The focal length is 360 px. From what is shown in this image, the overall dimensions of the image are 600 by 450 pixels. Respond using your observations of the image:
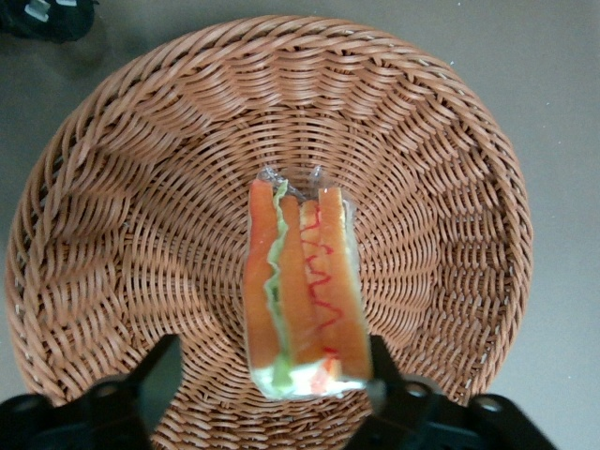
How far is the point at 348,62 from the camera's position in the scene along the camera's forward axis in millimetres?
187

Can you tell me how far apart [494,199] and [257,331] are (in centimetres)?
16.8

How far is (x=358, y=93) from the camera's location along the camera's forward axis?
0.684 feet

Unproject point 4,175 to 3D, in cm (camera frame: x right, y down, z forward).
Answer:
(-16.6, -3.0, 20.1)

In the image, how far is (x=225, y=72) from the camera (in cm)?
17.8

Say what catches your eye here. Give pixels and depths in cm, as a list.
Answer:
- basket (142, 207): 21.4 cm
- sandwich (305, 292): 14.8 cm

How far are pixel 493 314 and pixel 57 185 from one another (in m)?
0.263

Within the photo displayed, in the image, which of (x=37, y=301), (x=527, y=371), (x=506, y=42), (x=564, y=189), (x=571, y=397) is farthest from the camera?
(x=571, y=397)

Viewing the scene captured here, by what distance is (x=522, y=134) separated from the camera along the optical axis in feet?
0.899

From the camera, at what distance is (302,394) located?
0.128m

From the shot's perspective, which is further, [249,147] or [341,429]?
[341,429]

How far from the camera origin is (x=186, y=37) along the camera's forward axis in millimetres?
163

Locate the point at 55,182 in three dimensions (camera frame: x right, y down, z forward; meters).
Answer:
(-0.111, -0.021, 0.163)

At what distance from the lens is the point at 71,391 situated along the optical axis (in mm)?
194

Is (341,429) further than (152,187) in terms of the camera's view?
Yes

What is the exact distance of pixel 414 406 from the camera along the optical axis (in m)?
0.101

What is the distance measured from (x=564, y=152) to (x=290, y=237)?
9.83 inches

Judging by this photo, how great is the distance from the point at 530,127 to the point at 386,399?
257 mm
